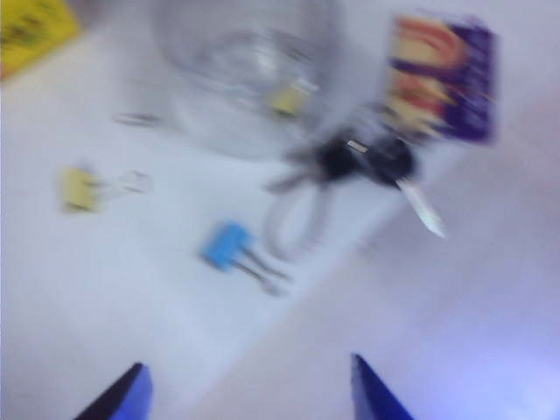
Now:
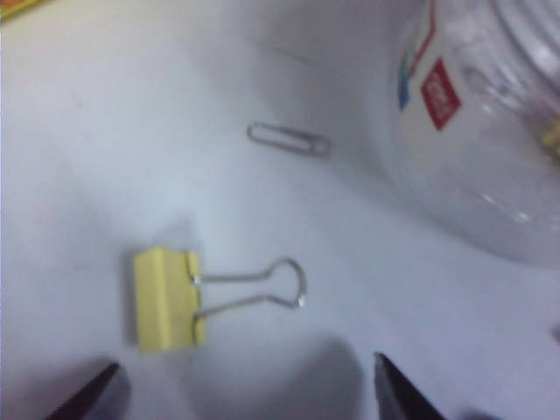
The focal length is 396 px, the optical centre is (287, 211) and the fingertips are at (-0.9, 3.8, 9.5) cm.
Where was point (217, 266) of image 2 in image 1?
[99, 178]
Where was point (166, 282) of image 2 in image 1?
[72, 180]
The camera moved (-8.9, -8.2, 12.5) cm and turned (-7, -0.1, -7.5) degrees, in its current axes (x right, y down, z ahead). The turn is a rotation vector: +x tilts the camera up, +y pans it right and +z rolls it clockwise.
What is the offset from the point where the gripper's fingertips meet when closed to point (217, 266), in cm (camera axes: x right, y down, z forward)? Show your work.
Same point in image 1: (99, 178)
Lens distortion: small
Corrected for the turn = (99, 178) rotated by (7, 0.1, 7.5) degrees = (105, 104)
Disparity in y = 104 - 266 = -162 px
Pixels from centre = 104 - 211 = -107 px
Depth = (focal length · move down - pixels from centre · move ahead) / disparity = (396 · (-8.2) - (-107) · 12.5) / (-162) = (-3247.2 - (-1337.5)) / (-162) = -1909.7 / (-162) = 11.8 cm
Right of the camera = (x - centre x) · depth / focal length = (217 - 287) · 11.8 / 396 = -2.1 cm
Down from the camera = (y - centre y) · depth / focal length = (266 - 211) · 11.8 / 396 = 1.6 cm
Offset = (right, down, depth) - fingertips = (-2.1, 1.6, 11.8) - (-0.9, 3.8, 9.5) = (-1.2, -2.2, 2.3) cm
Between the fingers? no
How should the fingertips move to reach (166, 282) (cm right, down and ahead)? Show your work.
Same point in image 1: (72, 180)
Lens distortion: small
Corrected for the turn = (72, 180) rotated by (7, 0.1, 7.5) degrees = (77, 102)
Disparity in y = 102 - 282 = -180 px
Pixels from centre = 102 - 211 = -109 px
Depth = (focal length · move down - pixels from centre · move ahead) / disparity = (396 · (-8.2) - (-109) · 12.5) / (-180) = (-3247.2 - (-1362.5)) / (-180) = -1884.7 / (-180) = 10.5 cm
Right of the camera = (x - centre x) · depth / focal length = (166 - 287) · 10.5 / 396 = -3.2 cm
Down from the camera = (y - centre y) · depth / focal length = (282 - 211) · 10.5 / 396 = 1.9 cm
Offset = (right, down, depth) - fingertips = (-3.2, 1.9, 10.5) - (-0.9, 3.8, 9.5) = (-2.3, -1.9, 1.0) cm
Between the fingers? no
